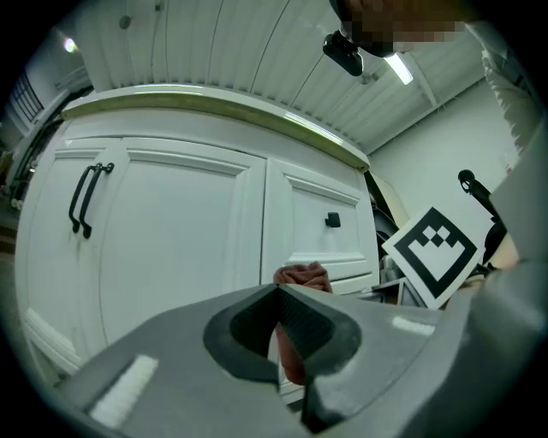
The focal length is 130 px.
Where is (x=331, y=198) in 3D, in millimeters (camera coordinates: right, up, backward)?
(130, 49, -276)

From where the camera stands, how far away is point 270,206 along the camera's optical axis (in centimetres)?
20.8

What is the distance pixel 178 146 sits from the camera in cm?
17.3

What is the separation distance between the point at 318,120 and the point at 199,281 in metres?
2.79

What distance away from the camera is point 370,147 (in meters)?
2.17

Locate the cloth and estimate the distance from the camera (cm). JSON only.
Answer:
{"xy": [300, 275], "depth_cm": 14.9}

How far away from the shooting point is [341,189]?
289 millimetres

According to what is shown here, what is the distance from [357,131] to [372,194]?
1.48 meters

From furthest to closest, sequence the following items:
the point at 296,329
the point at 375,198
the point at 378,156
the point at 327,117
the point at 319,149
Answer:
the point at 378,156
the point at 327,117
the point at 375,198
the point at 319,149
the point at 296,329

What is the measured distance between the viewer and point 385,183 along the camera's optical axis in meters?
1.72

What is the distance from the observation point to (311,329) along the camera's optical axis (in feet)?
0.21

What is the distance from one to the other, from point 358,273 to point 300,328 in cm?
25.2

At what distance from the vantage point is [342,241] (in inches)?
10.23

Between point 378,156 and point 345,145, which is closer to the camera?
point 345,145

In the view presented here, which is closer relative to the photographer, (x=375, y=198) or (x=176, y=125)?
(x=176, y=125)

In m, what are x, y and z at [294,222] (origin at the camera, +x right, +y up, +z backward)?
(0.036, -0.006, -0.223)

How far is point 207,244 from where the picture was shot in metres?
0.16

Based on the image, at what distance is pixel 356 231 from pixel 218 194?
313 mm
